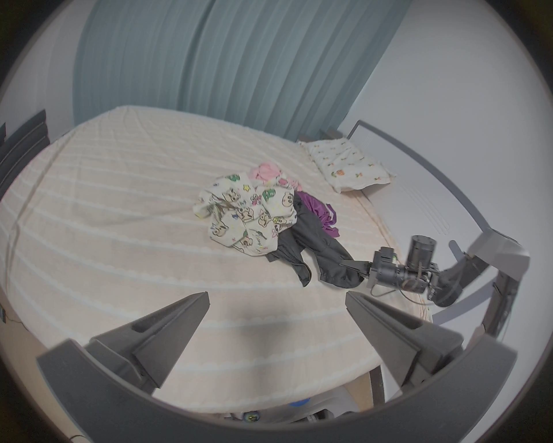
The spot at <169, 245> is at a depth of 28.9 centimetres.
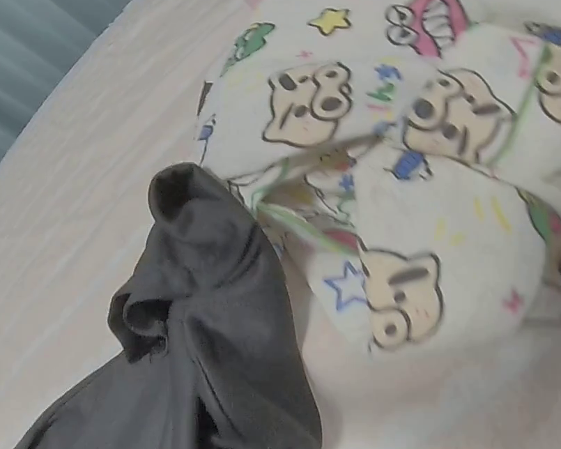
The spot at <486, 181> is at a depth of 12.8 centimetres.
